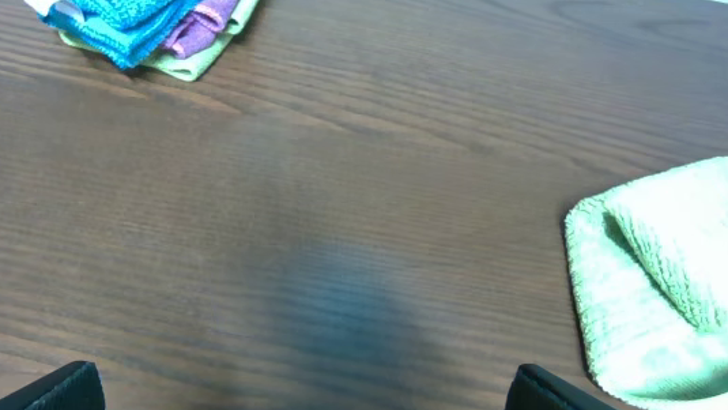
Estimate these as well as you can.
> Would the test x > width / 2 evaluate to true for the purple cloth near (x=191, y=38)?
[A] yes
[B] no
[B]
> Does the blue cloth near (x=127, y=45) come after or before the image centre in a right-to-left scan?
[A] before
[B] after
[B]
